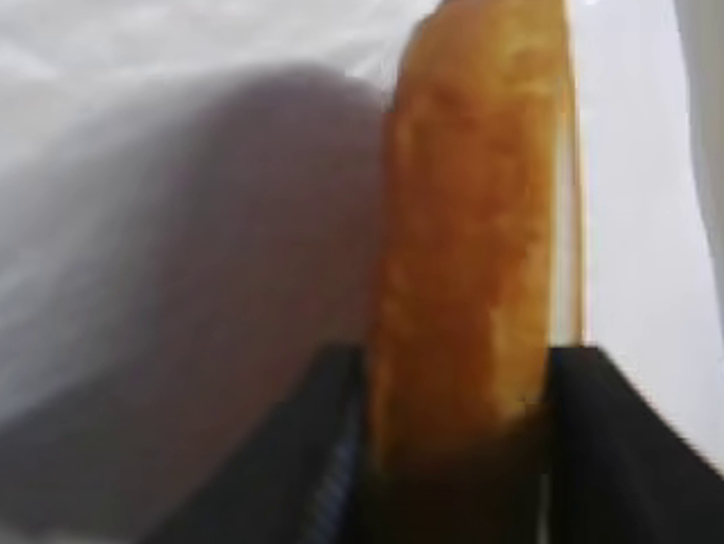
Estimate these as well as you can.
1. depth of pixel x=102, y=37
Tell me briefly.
Looks like 154 mm.
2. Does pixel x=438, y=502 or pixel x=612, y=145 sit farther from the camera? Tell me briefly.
Probably pixel x=612, y=145.
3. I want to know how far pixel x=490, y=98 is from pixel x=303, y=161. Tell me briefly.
Approximately 70 mm.
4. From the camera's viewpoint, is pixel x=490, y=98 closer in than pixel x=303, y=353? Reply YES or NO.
YES
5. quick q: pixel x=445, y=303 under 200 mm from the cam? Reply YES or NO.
YES
